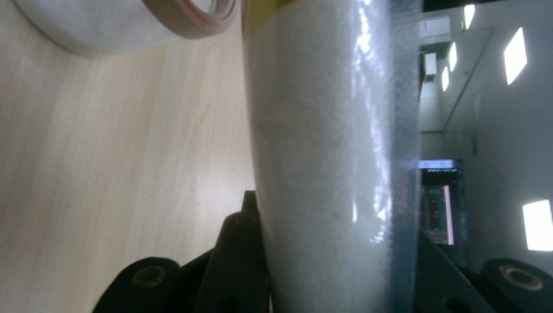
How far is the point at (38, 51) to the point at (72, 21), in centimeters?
It comes to 3 cm.
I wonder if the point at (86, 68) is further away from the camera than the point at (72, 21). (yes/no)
yes
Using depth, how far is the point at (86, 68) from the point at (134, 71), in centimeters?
I get 4 cm.
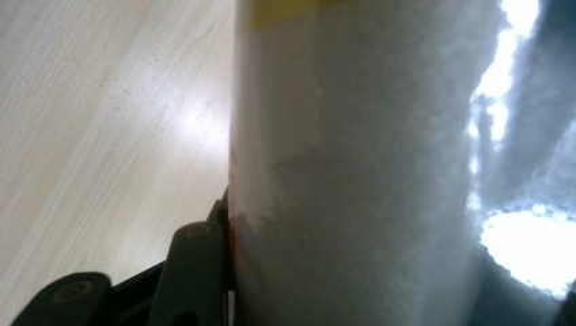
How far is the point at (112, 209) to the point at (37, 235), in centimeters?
It comes to 6 cm.
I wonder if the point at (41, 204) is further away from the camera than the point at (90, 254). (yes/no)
no
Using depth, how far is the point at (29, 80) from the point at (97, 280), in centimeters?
I get 14 cm.
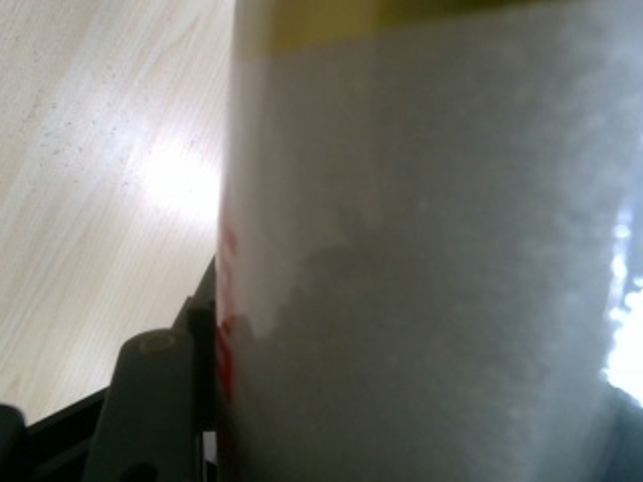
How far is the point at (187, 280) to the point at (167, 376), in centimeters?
It comes to 36 cm.
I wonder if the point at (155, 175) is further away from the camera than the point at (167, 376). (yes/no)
yes
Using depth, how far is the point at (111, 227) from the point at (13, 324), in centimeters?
I get 7 cm.
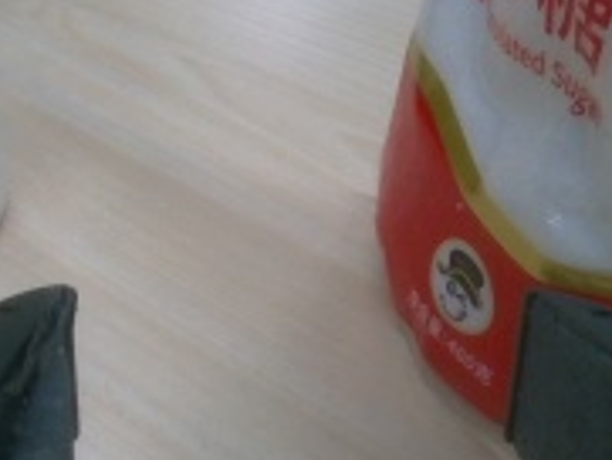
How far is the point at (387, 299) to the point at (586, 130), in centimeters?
It comes to 9 cm.
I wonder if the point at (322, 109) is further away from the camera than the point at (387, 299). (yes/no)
yes
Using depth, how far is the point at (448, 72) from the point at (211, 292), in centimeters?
I get 9 cm.
